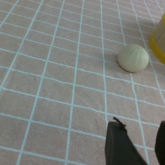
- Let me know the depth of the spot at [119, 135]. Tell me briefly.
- 10.0 cm.
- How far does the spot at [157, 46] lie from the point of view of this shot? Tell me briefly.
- I'd say 43.9 cm.
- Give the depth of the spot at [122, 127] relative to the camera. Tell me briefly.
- I'd say 10.9 cm.
